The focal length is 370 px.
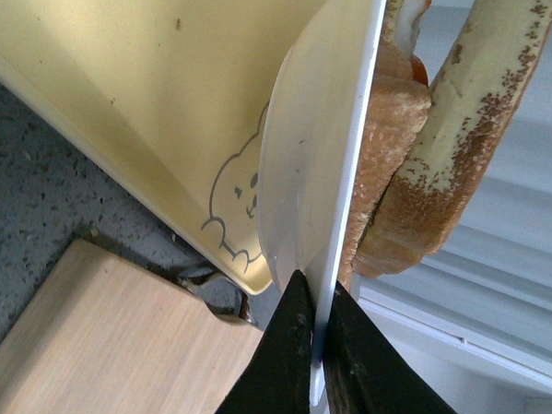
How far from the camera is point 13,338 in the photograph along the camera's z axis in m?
0.112

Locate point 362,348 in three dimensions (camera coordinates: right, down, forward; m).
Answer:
(0.017, 0.027, 0.070)

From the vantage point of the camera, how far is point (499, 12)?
102 mm

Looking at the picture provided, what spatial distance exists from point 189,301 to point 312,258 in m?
0.106

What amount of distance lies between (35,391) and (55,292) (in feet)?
0.098

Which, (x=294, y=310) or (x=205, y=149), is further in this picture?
(x=205, y=149)

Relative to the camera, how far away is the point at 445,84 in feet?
0.353

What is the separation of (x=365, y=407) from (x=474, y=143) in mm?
81

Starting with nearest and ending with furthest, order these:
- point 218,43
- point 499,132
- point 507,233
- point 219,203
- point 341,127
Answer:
point 341,127, point 499,132, point 218,43, point 219,203, point 507,233

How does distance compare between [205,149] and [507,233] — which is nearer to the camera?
[205,149]

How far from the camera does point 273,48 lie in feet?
0.612

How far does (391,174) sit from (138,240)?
101 millimetres

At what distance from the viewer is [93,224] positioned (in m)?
0.129

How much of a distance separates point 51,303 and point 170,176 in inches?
2.38

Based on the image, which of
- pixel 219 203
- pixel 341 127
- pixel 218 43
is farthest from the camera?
pixel 219 203

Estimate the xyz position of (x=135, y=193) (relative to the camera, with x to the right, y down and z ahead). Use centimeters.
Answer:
(-4.8, -0.5, 12.7)

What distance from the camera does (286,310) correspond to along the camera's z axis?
79mm

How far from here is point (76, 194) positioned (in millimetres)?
119

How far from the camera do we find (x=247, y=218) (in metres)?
0.211

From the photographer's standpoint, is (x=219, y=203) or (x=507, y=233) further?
(x=507, y=233)

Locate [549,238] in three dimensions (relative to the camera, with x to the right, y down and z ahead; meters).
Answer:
(0.435, 0.050, 0.578)

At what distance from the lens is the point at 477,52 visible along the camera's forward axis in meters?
0.104

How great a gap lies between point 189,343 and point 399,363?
0.143 m
